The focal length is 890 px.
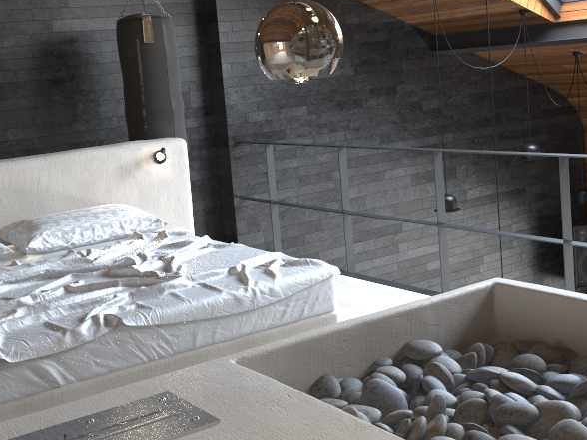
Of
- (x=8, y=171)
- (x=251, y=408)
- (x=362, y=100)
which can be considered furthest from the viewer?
(x=362, y=100)

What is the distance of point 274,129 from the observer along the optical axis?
24.9 ft

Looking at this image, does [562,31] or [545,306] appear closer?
[545,306]

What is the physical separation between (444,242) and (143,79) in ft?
7.76

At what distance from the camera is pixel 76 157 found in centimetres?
517

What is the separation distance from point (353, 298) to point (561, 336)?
7.83 feet

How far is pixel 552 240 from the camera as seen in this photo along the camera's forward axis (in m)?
4.94

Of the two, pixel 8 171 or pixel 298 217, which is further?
pixel 298 217

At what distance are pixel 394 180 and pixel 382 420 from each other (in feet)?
18.5

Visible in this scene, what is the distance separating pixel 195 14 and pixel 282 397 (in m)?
5.29

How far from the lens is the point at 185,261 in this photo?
13.7 ft

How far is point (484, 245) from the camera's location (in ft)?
30.4

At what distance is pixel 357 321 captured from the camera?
321 cm

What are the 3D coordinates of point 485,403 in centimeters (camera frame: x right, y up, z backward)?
(58, -55, -276)

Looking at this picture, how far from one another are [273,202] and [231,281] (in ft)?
11.1

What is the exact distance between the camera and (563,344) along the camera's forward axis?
337 centimetres

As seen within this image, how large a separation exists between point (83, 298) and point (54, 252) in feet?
3.80

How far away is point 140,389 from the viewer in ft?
8.80

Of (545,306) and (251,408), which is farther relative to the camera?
(545,306)

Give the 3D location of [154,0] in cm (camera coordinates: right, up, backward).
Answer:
(-113, 178, -702)

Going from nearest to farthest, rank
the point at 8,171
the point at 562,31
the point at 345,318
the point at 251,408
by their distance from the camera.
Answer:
the point at 251,408 → the point at 8,171 → the point at 345,318 → the point at 562,31

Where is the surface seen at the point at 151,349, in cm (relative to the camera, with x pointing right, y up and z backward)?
(-54, -49, -337)

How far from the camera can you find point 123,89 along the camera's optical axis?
22.7ft
